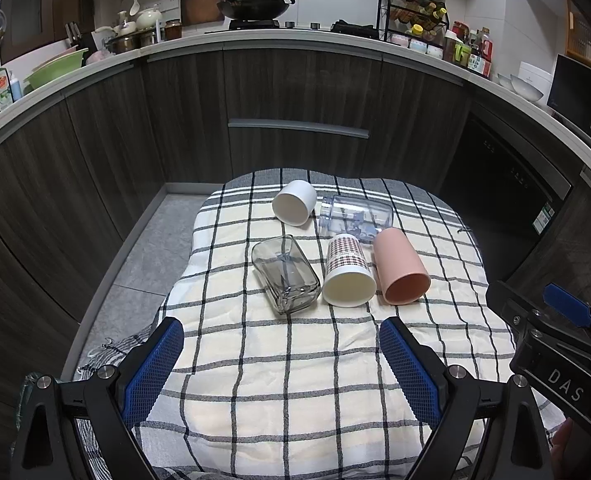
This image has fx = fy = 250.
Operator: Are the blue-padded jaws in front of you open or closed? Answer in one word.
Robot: Open
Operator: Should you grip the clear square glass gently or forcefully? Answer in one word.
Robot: Gently
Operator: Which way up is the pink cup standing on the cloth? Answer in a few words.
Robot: It's lying on its side.
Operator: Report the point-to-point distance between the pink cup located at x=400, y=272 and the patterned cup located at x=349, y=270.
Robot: 74 mm
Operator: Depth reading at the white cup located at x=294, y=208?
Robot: 432 mm
